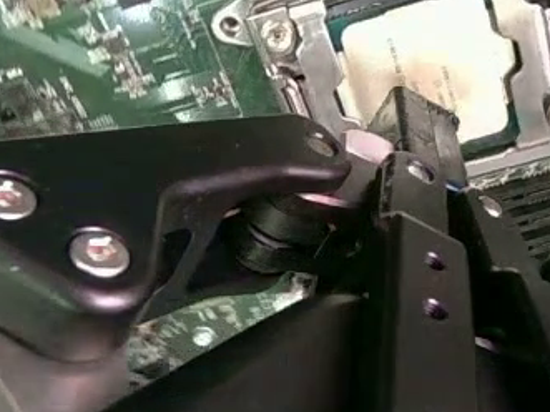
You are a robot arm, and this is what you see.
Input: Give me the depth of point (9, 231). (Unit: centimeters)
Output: 7.4 centimeters or so.
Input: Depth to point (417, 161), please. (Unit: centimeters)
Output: I'd say 12.8 centimeters.
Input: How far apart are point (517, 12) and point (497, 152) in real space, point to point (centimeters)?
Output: Close to 4.3 centimeters.
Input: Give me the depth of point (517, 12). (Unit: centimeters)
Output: I'd estimate 16.1 centimeters.
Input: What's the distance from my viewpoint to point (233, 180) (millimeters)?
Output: About 100 millimeters from the camera.
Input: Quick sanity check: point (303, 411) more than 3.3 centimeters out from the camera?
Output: Yes.
